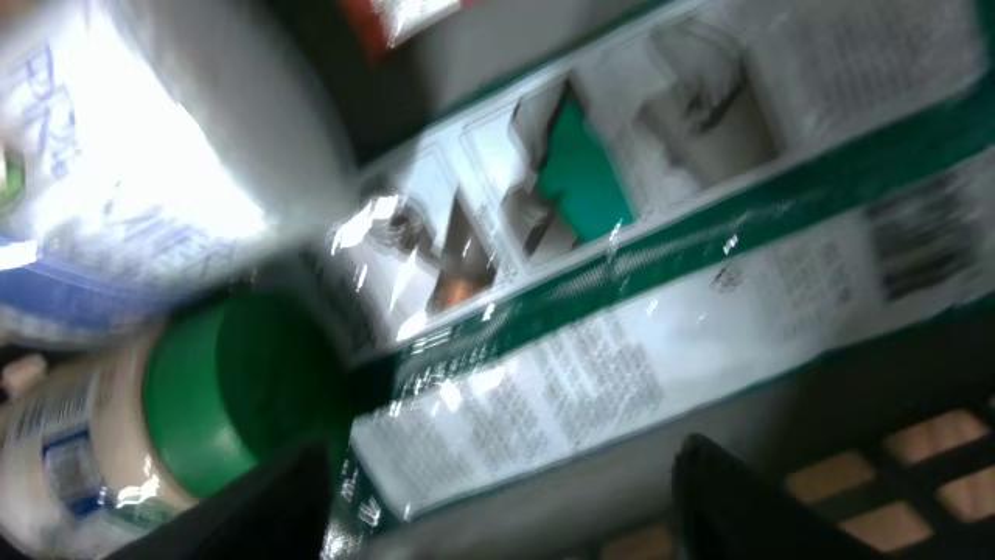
Q1. Suppose the image is rotated so its left edge becomes the top edge. Would the barcode @ (924, 227) be below or above the green lid @ (243, 375)?
A1. below

Q2. If the barcode @ (924, 227) were exchanged with the green lid @ (243, 375), would the barcode @ (924, 227) have to travel rightward in the camera's view?
A2. no

